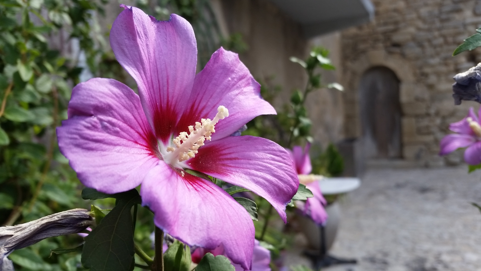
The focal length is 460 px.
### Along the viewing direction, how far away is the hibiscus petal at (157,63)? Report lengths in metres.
It's roughly 0.171 m from the lens.

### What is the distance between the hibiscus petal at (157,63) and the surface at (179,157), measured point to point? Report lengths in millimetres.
roughly 37 mm

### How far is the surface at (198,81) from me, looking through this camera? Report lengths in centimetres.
18.1 cm, roughly.

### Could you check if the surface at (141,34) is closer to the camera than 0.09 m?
no

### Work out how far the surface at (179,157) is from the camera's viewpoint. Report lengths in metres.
0.179 m, roughly.

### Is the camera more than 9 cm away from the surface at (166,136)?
yes

